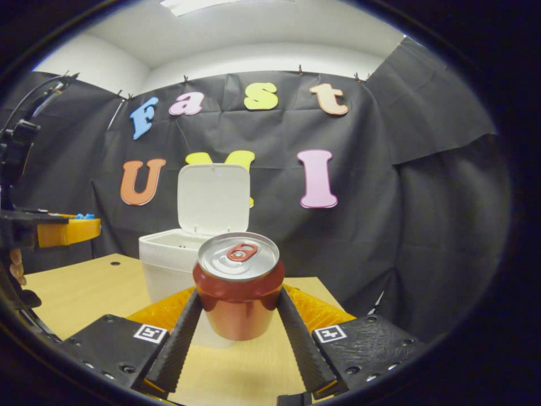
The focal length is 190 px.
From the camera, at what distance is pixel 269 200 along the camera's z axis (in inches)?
32.06

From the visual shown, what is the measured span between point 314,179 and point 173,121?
88.9 centimetres

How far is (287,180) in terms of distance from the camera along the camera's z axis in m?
0.813

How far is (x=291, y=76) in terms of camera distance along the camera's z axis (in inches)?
34.41

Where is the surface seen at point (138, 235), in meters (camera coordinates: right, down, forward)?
(-0.725, 0.207, 0.791)

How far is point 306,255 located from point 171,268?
64.6 centimetres

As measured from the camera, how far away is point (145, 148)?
859mm

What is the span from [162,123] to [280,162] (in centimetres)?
78.7

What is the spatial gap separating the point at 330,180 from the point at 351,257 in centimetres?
41.8

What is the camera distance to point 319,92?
32.29 inches

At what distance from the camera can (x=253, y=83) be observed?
88.7 cm

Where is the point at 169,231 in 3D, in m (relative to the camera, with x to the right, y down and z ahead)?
(-0.246, 0.080, 0.392)

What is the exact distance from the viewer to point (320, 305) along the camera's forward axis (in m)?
0.101

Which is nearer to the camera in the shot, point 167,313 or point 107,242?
point 167,313

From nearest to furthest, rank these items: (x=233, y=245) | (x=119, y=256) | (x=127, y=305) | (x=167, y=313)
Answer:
(x=167, y=313) → (x=233, y=245) → (x=127, y=305) → (x=119, y=256)

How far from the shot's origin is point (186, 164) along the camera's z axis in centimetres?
84.2

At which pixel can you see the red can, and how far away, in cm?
[239,284], 9.7 cm

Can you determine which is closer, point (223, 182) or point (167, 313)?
point (167, 313)
